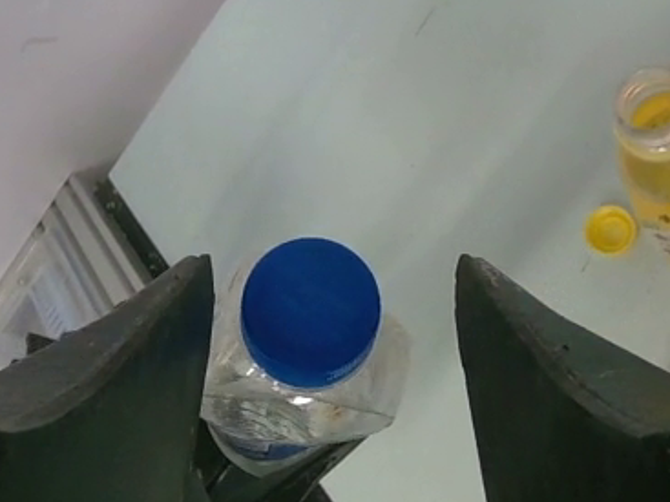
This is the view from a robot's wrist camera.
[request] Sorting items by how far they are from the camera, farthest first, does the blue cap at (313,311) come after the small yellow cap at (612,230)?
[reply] yes
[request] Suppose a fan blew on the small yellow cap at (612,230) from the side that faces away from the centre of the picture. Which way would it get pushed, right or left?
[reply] left
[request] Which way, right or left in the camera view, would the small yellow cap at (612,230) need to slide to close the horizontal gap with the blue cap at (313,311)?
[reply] left
